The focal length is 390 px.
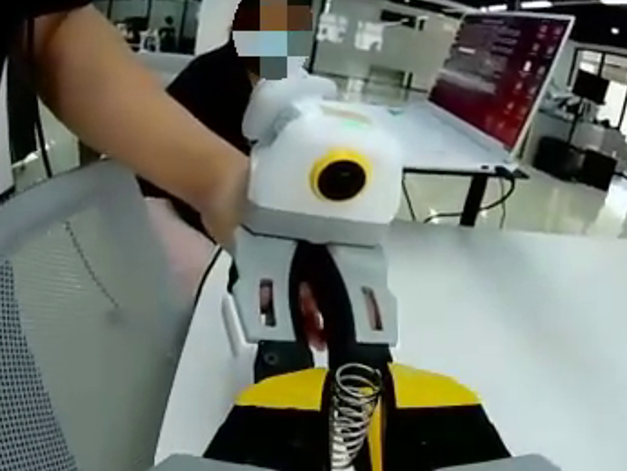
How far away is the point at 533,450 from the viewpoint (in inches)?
10.08

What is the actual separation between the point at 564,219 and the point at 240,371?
3.638m

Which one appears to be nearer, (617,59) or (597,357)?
(597,357)

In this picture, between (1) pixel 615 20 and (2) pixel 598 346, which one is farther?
(1) pixel 615 20

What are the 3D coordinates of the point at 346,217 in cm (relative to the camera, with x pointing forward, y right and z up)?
(18.5, 1.6, 0.9)

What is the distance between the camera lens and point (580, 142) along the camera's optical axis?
13.904ft

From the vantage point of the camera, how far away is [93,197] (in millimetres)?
275

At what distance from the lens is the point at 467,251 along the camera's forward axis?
0.577 meters

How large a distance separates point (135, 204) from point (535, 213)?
350.0 centimetres

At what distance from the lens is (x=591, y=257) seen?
0.605 metres

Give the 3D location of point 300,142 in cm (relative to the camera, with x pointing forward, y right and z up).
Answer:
(16.5, -0.6, 4.0)

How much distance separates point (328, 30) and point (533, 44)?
5.498 meters

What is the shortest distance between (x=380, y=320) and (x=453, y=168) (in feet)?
1.226

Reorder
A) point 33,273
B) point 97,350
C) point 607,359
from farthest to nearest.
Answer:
point 607,359, point 97,350, point 33,273

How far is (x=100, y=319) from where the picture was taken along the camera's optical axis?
26.0 centimetres

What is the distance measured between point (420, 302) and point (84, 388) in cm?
36.8

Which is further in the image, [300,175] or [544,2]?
[544,2]

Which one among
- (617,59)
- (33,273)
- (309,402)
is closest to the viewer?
(309,402)

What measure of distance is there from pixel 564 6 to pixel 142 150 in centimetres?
611.4

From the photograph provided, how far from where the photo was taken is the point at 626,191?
3.995 metres

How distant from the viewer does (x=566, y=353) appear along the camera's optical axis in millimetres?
369

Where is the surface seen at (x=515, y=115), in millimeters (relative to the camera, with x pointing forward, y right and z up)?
(490, 294, 173)

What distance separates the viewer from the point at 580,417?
0.282 meters
